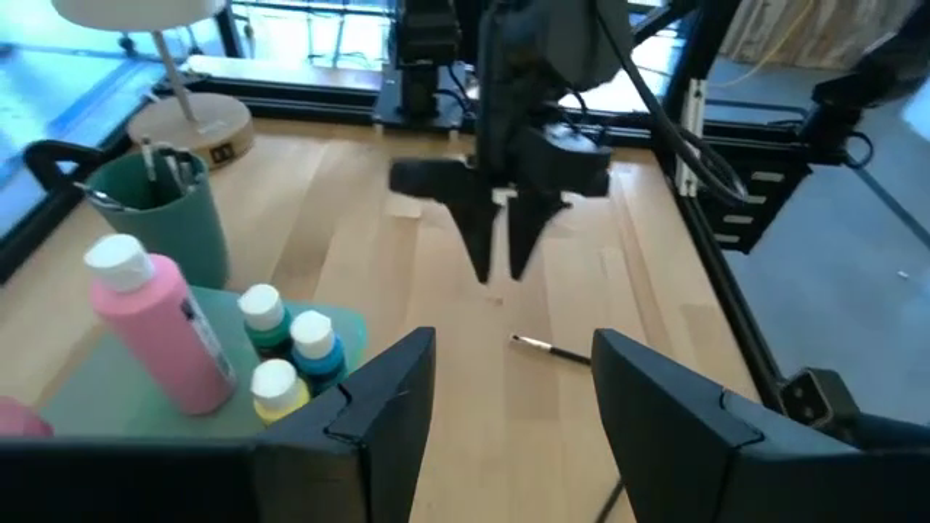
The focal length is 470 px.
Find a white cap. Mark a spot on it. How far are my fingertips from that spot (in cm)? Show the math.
Where the fingertips would meet: pixel (513, 348), depth ≈ 11.0 cm
White cap: pixel (118, 260), depth ≈ 26.4 cm
Ahead = object depth - fingertip depth = 26.4 - 11.0 = 15.4 cm
Right of the fingertips ≈ -20.9 cm
Down from the fingertips ≈ -2.2 cm
Total distance = √(ahead² + right² + down²) = √(15.4² + (-20.9)² + (-2.2)²) = 26.1 cm
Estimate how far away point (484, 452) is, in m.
0.372
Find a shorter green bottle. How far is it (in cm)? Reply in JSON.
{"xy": [266, 314], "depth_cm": 32.8}
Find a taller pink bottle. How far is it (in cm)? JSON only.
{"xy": [143, 302], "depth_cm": 27.8}
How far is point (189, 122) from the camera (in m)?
0.590
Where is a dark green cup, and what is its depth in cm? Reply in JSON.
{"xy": [169, 218], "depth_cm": 36.5}
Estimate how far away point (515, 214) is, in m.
0.405
